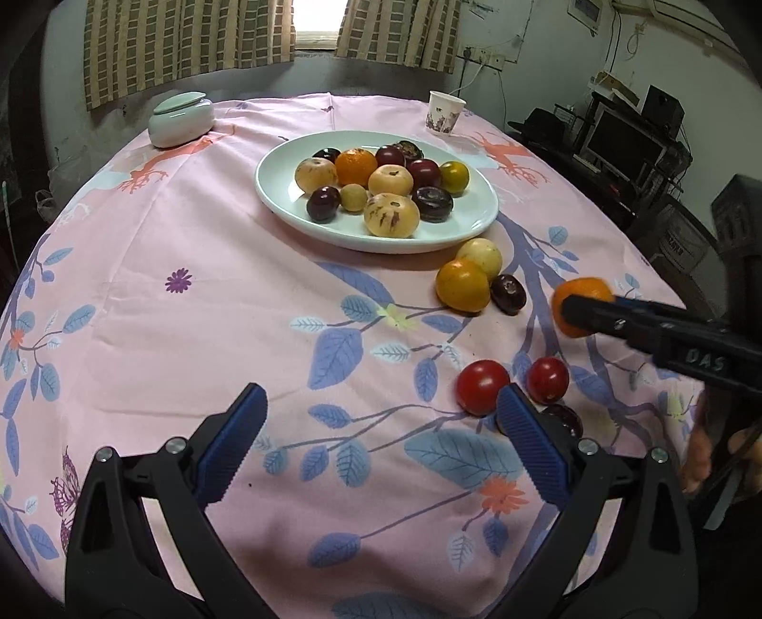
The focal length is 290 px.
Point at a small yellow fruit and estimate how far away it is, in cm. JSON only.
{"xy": [482, 252], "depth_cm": 21.7}
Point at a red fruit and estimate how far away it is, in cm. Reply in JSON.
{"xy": [480, 381], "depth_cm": 15.2}
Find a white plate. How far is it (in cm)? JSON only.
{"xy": [475, 211], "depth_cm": 29.0}
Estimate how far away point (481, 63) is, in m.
0.938
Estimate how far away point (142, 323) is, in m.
0.163
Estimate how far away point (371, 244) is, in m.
0.208
